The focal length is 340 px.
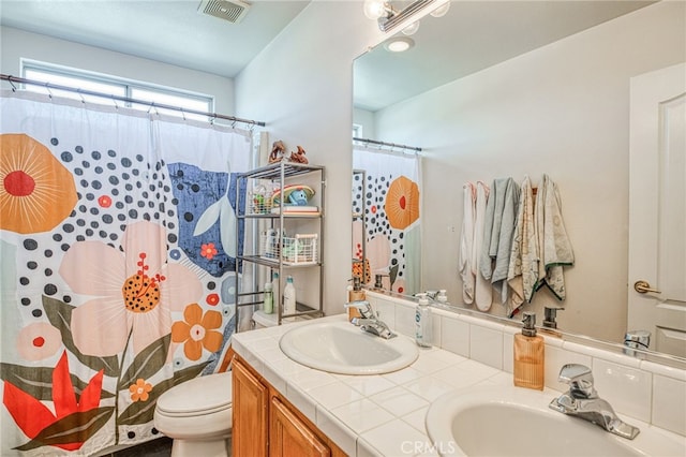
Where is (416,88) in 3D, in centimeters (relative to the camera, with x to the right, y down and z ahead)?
(28, -54, 133)

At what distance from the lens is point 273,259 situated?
1.91 meters

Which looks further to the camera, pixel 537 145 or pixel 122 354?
pixel 122 354

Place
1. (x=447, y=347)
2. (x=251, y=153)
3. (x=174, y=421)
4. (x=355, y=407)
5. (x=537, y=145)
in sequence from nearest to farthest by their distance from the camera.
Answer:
1. (x=355, y=407)
2. (x=537, y=145)
3. (x=447, y=347)
4. (x=174, y=421)
5. (x=251, y=153)

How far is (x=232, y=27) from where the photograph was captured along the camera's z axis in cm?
213

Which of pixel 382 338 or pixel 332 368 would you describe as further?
pixel 382 338

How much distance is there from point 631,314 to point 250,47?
2510mm

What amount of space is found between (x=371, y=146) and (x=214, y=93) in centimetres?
192

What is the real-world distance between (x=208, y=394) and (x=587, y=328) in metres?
1.67

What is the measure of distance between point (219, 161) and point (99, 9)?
1.04 m

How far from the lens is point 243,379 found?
3.99 ft

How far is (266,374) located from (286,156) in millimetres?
1363

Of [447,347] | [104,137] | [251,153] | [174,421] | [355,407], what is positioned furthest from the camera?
[251,153]

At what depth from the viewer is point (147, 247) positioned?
204 centimetres

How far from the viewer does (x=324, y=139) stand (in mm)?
1795

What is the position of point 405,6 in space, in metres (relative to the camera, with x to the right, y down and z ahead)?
(0.24, -0.86, 1.33)

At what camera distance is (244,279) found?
7.77 feet

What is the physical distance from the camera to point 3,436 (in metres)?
1.71

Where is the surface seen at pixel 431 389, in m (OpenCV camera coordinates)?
(0.22, 0.41, 0.87)

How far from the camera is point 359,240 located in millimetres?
1592

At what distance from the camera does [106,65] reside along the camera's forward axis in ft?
7.97

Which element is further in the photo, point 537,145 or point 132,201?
point 132,201

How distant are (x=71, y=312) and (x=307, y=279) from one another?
4.16 ft
